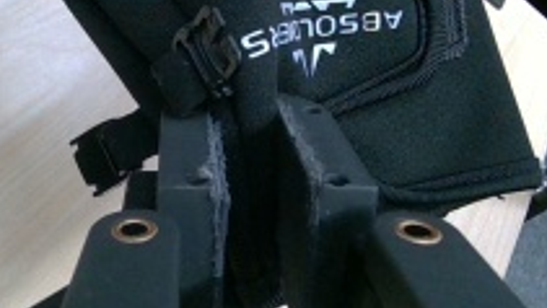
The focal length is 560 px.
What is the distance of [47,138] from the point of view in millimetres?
227

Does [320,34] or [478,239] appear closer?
[320,34]

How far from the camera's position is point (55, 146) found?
0.748 ft

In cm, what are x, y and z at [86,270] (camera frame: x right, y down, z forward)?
(-2.1, 1.3, 6.2)

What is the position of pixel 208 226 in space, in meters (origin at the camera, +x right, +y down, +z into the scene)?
(-0.009, 0.010, 0.077)

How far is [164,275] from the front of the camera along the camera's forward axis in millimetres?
62

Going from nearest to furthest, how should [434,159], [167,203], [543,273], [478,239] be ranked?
1. [167,203]
2. [434,159]
3. [478,239]
4. [543,273]

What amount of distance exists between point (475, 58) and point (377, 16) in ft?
0.096

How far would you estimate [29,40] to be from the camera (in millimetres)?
240

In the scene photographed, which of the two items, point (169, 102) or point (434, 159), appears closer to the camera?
point (169, 102)

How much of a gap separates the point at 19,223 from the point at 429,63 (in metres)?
0.162

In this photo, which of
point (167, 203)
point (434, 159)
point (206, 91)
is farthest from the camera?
point (434, 159)

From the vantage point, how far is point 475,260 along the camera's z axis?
71 mm

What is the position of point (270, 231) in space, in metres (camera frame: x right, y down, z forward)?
(-0.001, 0.013, 0.101)

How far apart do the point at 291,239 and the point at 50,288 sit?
150 millimetres

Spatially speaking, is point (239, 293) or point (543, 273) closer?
point (239, 293)

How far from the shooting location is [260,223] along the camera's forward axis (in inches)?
3.95

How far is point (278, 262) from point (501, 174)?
0.218ft

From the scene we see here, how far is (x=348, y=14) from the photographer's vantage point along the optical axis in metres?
0.117

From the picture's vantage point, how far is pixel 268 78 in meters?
0.098

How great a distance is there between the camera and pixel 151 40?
9.7 cm

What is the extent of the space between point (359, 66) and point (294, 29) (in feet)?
0.059

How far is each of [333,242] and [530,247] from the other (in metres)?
1.379
